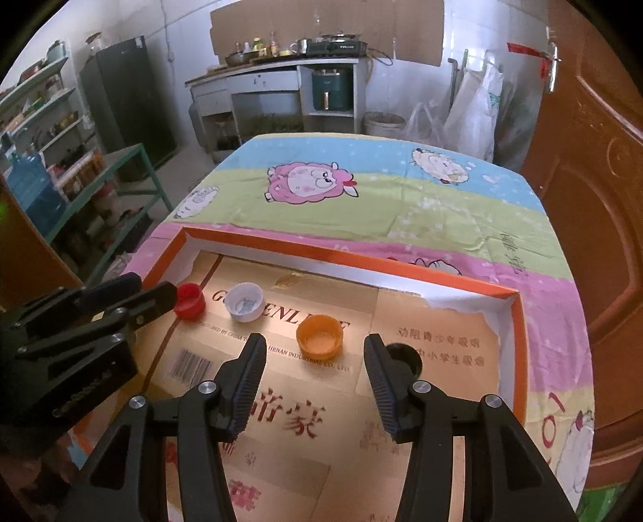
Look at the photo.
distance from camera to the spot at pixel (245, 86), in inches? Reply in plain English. From the lens, the spot at pixel (245, 86) is about 46.4 inches away.
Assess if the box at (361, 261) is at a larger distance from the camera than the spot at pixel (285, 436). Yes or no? Yes.
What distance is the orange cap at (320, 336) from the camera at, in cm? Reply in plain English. Along the camera's viewing axis, the orange cap at (320, 336) is 16.3 centimeters out.
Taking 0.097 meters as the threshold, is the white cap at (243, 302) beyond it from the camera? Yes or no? Yes.
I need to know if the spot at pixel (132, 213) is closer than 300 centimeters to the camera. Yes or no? Yes.
